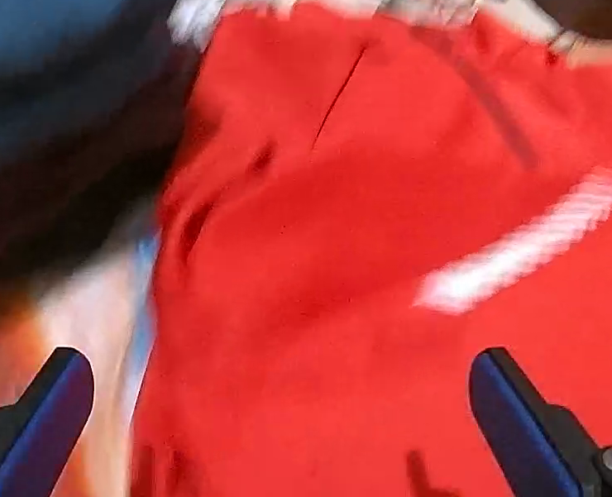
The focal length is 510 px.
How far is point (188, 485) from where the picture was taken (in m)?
0.177

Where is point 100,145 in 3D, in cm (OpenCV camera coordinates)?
(-8.9, -4.4, 20.5)

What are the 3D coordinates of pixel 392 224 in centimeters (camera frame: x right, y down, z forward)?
(4.3, -1.2, 25.1)

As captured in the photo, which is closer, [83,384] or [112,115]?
[83,384]

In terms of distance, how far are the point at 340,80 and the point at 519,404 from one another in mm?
253

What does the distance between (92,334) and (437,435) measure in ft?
0.568

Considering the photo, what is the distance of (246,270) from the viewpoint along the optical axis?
8.81 inches

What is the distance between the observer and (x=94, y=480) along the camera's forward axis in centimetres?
19.9

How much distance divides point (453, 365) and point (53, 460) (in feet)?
0.547

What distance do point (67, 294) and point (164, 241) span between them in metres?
0.082

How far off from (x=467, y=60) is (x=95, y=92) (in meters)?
0.291

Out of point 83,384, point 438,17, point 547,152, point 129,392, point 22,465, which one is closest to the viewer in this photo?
point 22,465

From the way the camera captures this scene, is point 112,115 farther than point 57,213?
No

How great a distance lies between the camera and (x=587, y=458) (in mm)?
72

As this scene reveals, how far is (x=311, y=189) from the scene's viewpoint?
0.246 meters

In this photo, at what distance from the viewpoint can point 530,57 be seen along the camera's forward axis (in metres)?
0.368

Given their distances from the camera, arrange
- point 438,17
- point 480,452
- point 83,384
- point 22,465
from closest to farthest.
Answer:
point 22,465 → point 83,384 → point 480,452 → point 438,17

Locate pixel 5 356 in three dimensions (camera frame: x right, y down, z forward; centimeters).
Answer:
(-16.2, 6.1, 23.8)

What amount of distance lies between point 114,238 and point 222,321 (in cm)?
10.3

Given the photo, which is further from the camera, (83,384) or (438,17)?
(438,17)

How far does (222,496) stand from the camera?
0.574 ft

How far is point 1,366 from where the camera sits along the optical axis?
0.234 metres

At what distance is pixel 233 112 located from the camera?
0.245 m
